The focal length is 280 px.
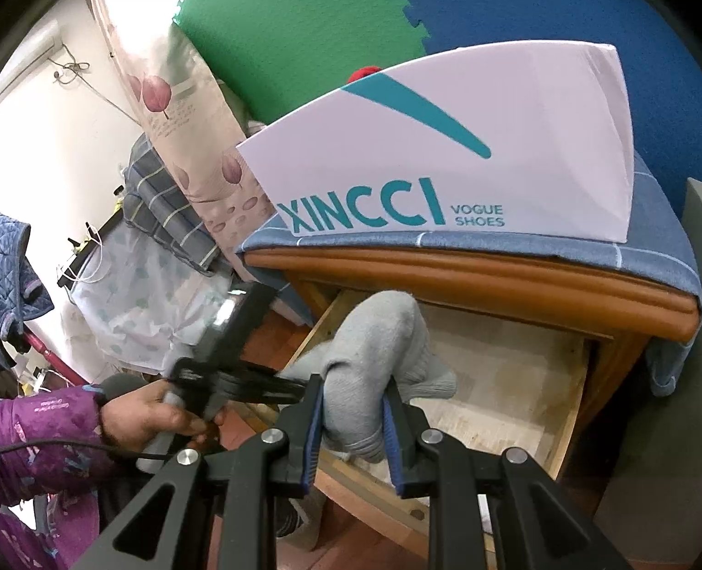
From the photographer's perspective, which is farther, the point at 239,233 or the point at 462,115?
the point at 239,233

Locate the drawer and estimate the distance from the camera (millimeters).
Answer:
[571, 403], 185 millimeters

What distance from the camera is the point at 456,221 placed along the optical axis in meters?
0.174

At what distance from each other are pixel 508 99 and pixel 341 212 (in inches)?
6.19

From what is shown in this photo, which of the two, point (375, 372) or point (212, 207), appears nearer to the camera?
point (375, 372)

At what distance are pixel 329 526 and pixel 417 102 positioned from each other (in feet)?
2.289

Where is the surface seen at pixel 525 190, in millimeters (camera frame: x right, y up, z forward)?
(96, 54, 129)

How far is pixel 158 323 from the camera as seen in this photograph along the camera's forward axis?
1.017 m

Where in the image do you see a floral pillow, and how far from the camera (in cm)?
[182, 128], 60.3 cm

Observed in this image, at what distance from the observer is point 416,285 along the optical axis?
7.82 inches

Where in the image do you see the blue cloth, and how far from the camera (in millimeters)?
(495,243), 151 millimeters

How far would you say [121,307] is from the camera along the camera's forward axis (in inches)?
35.79

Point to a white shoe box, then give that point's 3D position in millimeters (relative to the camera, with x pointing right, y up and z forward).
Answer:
(448, 151), at (54, 76, 139)

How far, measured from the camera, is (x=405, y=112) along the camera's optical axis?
0.133 metres

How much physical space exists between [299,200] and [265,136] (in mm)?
67

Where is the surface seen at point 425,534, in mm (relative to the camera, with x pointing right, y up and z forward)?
(52, -170, 132)

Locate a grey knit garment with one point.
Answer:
(379,339)

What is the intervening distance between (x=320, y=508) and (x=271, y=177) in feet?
1.979

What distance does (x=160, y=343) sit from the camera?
1021mm

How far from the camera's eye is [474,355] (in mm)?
345

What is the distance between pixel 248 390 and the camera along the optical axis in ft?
0.668

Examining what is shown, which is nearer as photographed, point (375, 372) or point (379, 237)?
point (375, 372)
